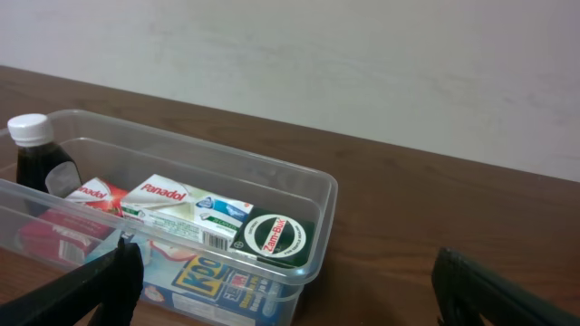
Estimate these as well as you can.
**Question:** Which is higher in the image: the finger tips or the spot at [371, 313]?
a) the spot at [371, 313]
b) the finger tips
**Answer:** b

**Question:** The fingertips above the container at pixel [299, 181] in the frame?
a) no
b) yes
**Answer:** a

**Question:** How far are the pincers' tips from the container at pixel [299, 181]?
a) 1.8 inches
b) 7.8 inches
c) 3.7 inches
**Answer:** b

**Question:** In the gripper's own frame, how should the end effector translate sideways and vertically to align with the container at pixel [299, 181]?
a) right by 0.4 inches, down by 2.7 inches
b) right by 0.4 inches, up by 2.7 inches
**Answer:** a

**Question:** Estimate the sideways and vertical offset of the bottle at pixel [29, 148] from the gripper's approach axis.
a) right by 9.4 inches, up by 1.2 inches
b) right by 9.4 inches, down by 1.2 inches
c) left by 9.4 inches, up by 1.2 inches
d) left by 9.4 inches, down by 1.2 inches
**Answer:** d

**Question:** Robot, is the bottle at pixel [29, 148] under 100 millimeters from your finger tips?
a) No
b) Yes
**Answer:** a

